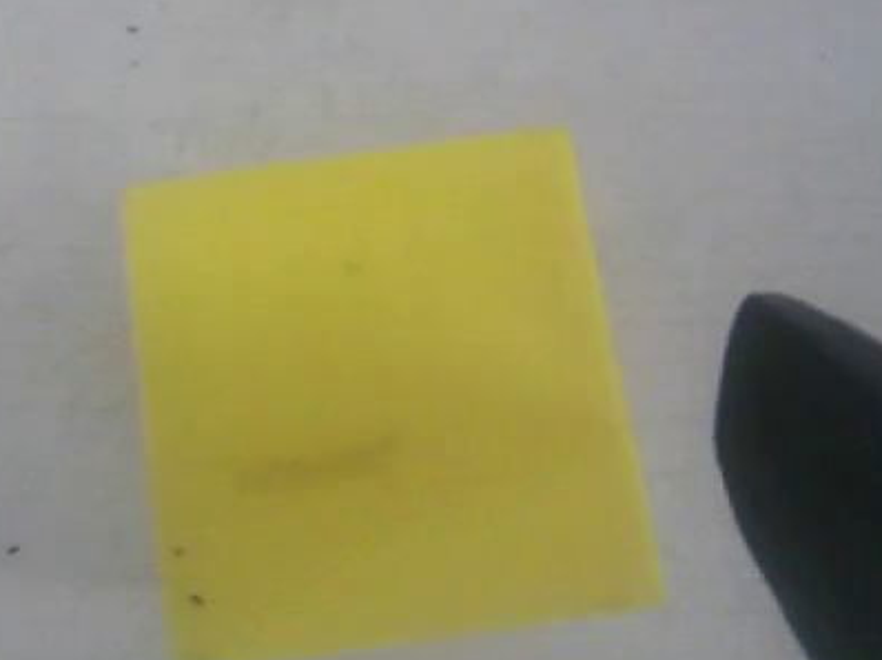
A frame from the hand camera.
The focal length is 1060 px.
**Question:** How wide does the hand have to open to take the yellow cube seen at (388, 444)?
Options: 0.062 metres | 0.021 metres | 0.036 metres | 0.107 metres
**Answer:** 0.062 metres

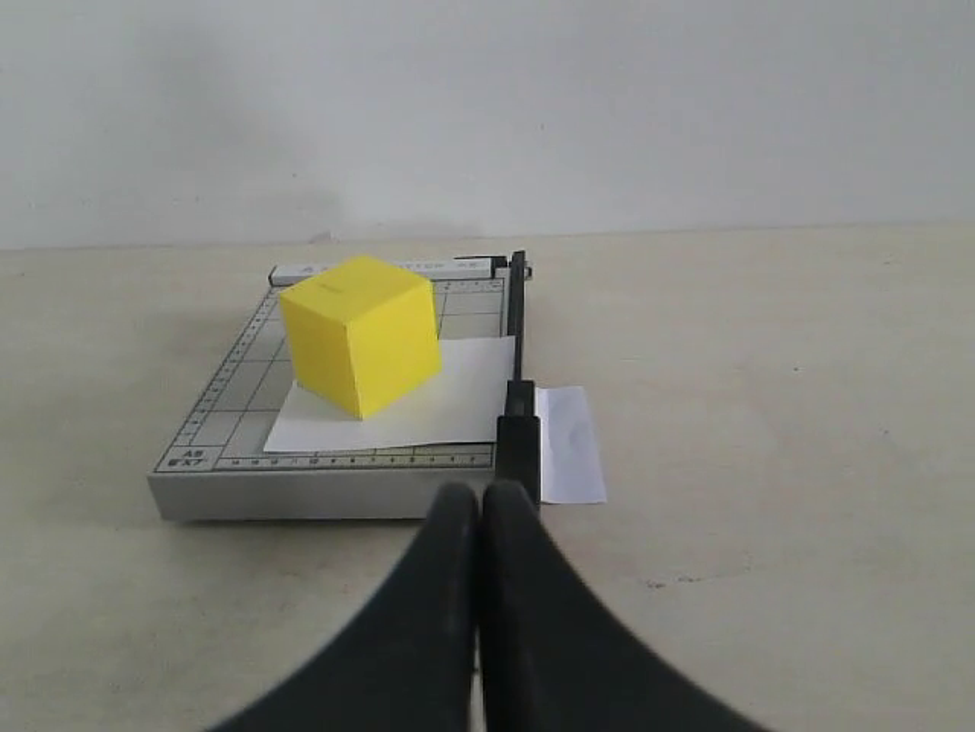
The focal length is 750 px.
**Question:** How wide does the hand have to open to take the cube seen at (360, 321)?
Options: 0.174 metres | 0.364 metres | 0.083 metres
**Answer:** 0.083 metres

